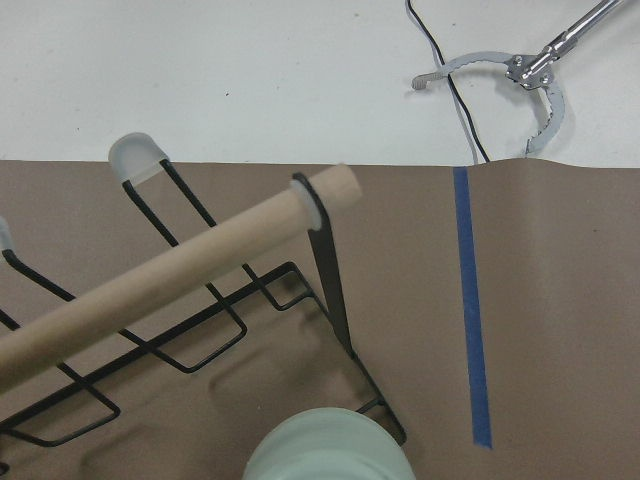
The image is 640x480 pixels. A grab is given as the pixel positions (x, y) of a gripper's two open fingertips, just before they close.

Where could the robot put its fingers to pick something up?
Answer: [[117, 222], [205, 170]]

